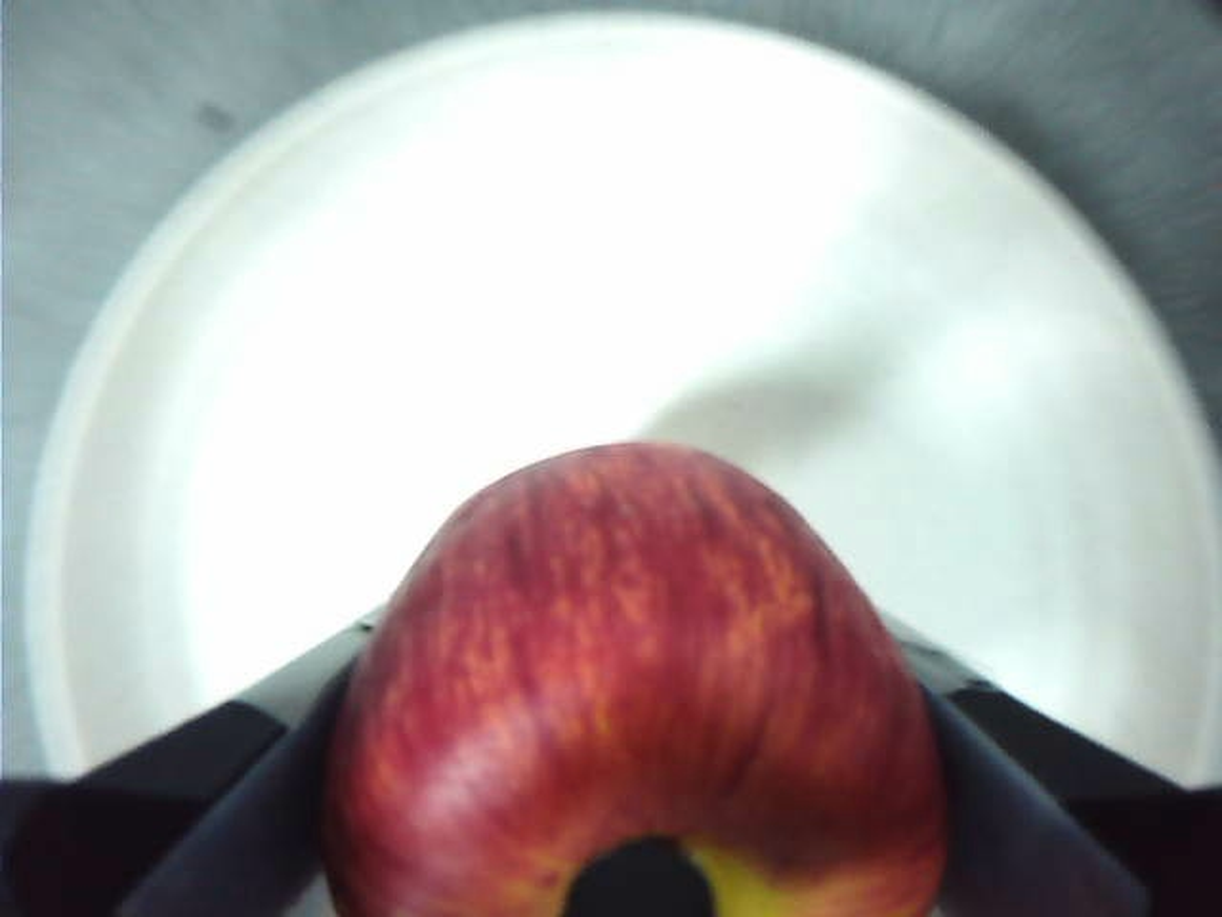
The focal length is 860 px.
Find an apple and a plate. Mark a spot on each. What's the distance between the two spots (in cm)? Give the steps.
Apple: pixel (625, 650), depth ≈ 7.6 cm
Plate: pixel (541, 237), depth ≈ 15.8 cm
Difference in the image plane ≈ 6.0 cm
Depth difference = 15.8 - 7.6 = 8.2 cm
Total distance = √(difference in the image plane² + depth difference²) = √(6.0² + 8.2²) = 10.2 cm
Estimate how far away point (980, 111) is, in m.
0.159
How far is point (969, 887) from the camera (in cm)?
9.8
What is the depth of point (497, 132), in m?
0.150
